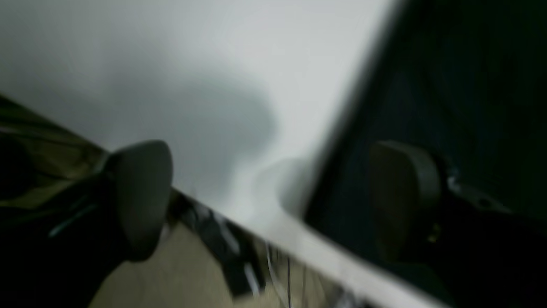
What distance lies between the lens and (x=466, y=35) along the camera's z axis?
0.545ft

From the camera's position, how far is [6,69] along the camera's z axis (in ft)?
0.555

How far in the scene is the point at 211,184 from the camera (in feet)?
0.544

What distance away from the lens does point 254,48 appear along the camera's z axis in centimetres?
16.6

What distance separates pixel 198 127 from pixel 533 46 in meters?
0.202

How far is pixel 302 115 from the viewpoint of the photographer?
0.544ft

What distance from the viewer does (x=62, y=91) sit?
168mm

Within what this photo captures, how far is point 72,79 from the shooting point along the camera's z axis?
0.552 feet

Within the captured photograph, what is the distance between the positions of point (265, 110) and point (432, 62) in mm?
100

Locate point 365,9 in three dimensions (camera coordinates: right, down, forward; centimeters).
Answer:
(5.3, -8.3, 16.6)

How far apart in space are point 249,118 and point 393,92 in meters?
0.085

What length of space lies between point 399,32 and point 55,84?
20.4 cm

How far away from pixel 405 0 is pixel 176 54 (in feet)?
0.447

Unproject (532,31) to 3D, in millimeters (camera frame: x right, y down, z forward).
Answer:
(152, -72, 166)

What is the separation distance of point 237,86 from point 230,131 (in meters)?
0.026

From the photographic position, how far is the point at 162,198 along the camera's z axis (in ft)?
0.298

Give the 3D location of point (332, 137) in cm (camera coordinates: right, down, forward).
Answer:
(3.4, -0.9, 16.5)

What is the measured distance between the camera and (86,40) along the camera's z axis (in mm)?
168
